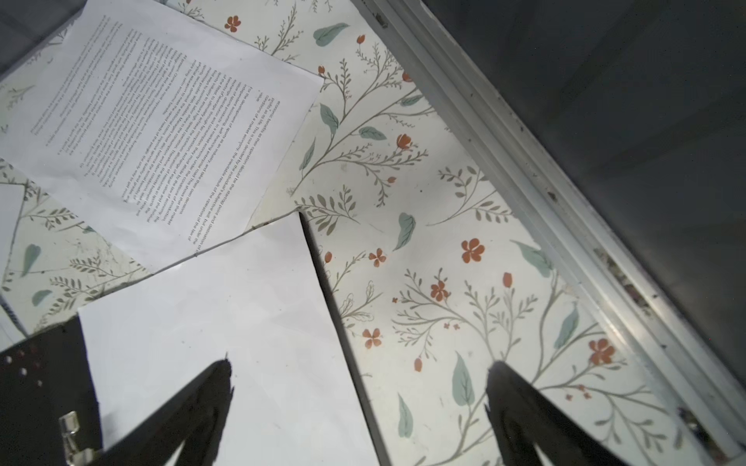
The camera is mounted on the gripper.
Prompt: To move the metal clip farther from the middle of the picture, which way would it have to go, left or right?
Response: left

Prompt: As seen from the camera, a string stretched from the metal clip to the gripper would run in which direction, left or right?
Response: right

